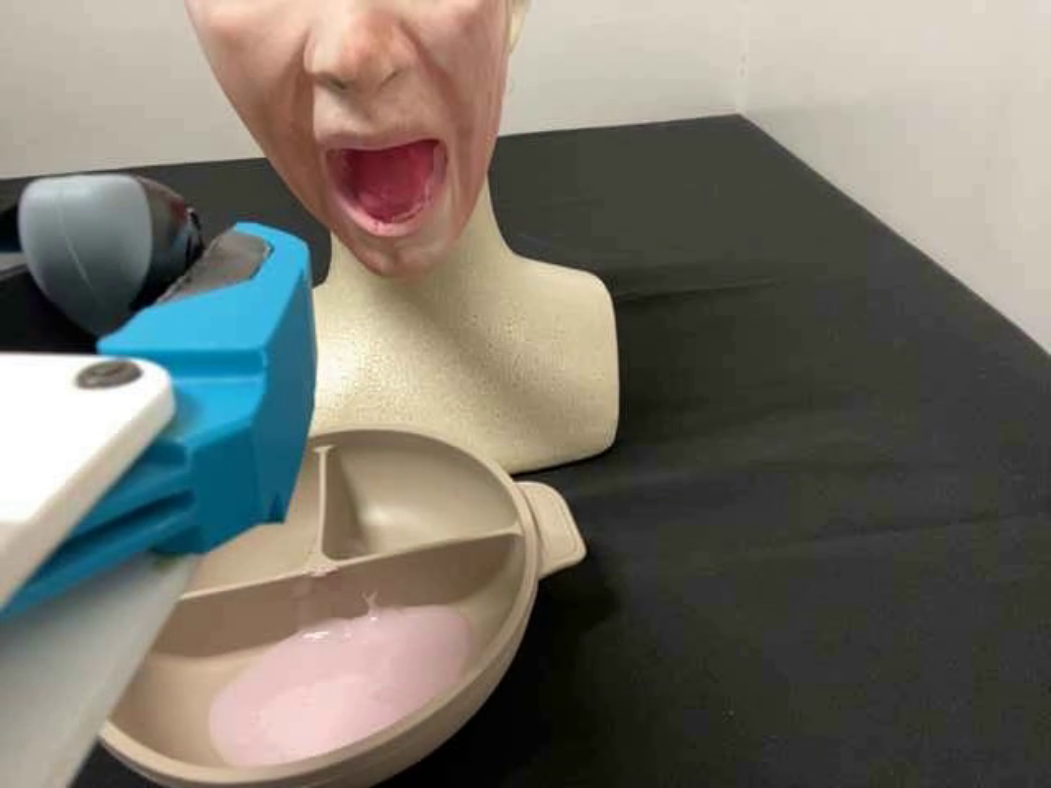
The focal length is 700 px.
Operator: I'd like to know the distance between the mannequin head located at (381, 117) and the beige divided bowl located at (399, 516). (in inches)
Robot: 7.3
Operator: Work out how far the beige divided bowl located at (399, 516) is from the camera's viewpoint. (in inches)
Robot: 13.5
